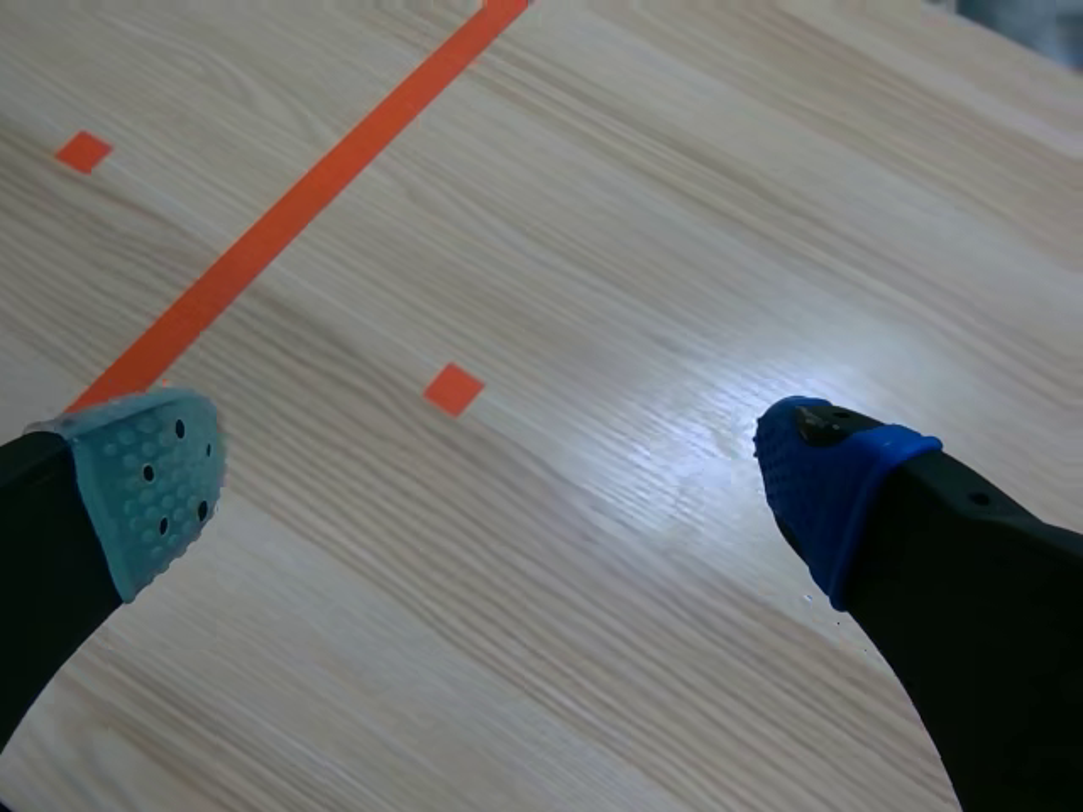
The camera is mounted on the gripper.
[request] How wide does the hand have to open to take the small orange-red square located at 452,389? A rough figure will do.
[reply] Close to 2 cm.
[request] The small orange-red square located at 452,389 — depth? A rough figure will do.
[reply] The small orange-red square located at 452,389 sits about 30 cm away.
